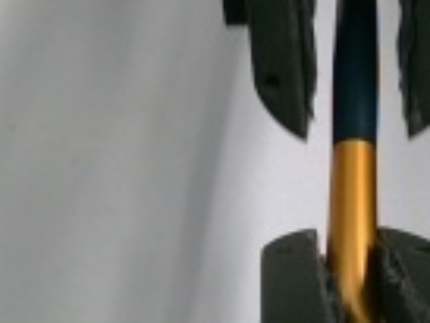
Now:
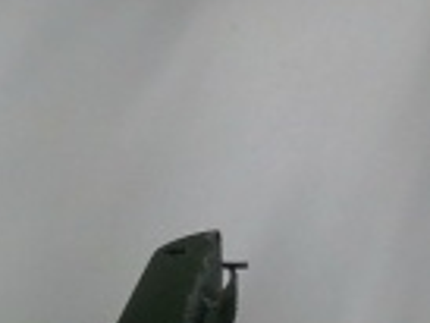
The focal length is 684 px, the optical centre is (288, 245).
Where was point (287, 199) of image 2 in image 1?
[105, 322]
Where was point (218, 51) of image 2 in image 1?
out of view
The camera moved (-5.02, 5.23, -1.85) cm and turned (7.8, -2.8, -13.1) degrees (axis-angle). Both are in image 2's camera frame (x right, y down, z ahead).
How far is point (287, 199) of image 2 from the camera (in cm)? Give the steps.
In image 1: (105, 322)
Lens distortion: small
Without the rotation = (105, 322) rotated by (-7.8, 2.8, 13.1) degrees = (113, 375)
Shift in y = 375 − 199 = 176 px
Pixels from centre = 375 − 245 = 130 px
Depth = (focal length × move down − pixels from centre × move ahead) / shift = (684 × 5.23 − 130 × (-1.85)) / 176 = (3577.32 − (-240.5)) / 176 = 3817.82 / 176 = 21.7 cm
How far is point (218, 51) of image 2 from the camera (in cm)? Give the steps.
In image 1: out of view, so can't triangulate
Estimated depth ≈ 23.6 cm
